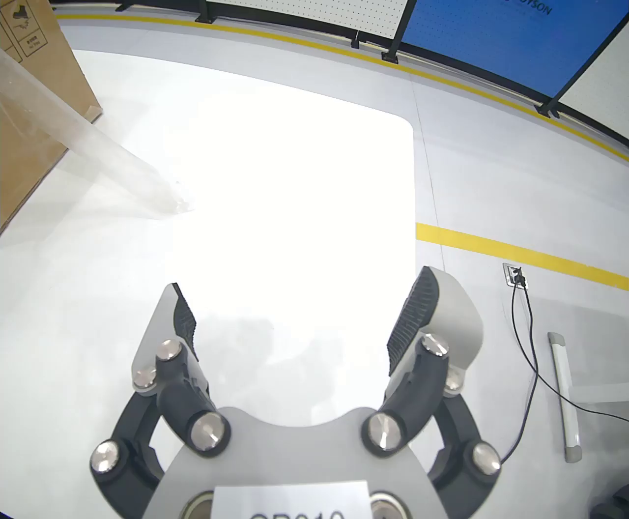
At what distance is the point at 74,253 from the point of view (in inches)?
9.26

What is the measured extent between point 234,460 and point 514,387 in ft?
4.05

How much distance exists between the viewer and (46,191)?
0.26 metres

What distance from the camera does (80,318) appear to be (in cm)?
21.1

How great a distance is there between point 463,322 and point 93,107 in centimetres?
47.5

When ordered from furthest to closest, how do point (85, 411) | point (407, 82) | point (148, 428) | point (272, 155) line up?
point (407, 82) > point (272, 155) > point (85, 411) > point (148, 428)

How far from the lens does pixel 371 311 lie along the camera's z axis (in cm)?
25.1

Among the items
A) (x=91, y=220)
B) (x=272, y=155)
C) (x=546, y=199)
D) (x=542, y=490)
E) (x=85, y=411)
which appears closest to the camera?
(x=85, y=411)

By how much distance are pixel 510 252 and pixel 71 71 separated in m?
1.61

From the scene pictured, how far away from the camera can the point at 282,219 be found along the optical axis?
283mm

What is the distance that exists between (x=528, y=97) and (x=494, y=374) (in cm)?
238.1

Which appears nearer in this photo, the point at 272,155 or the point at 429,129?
the point at 272,155

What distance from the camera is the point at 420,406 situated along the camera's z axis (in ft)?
0.20

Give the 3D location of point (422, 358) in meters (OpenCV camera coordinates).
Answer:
(0.035, 0.029, 0.072)

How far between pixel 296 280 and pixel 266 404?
4.49 inches

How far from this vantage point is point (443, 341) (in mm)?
74

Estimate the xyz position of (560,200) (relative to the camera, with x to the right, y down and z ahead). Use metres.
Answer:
(1.639, -0.401, 1.416)

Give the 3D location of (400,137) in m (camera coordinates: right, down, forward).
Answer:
(0.152, -0.203, 0.380)

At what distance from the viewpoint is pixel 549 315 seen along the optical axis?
102.8 cm

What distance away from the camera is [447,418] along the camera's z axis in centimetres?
7.7

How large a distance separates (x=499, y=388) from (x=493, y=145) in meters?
1.53

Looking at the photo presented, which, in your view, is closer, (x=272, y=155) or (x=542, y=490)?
(x=272, y=155)

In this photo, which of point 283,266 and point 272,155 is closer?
point 283,266
